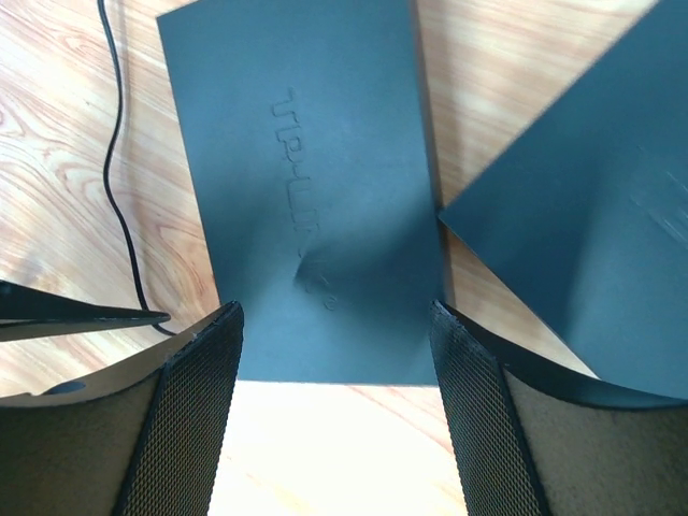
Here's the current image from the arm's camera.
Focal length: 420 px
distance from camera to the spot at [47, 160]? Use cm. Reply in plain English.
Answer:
That's 23.9 cm.
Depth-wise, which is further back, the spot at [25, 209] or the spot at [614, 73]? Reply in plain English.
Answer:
The spot at [25, 209], it's more distant.
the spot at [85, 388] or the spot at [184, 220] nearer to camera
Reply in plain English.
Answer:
The spot at [85, 388] is closer to the camera.
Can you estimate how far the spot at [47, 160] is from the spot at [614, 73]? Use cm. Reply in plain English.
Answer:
Around 27.6 cm.
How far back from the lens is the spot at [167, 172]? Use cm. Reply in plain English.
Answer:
Maybe 21.1 cm.
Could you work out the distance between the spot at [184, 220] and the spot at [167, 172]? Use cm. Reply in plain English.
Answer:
Around 2.6 cm.
